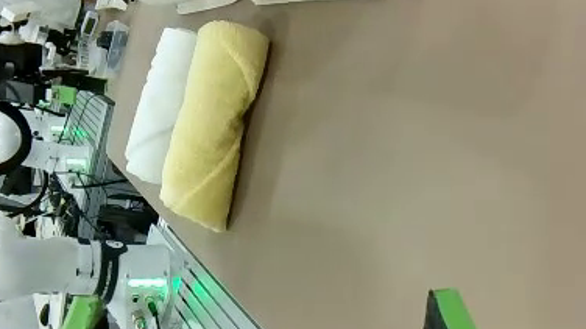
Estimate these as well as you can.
The yellow towel @ (229, 56) is approximately 71 millimetres in width.
From the viewpoint of this photo, the yellow towel @ (229, 56) is 580 millimetres away.
Taking its longest dimension, the yellow towel @ (229, 56) measures about 210 millimetres.
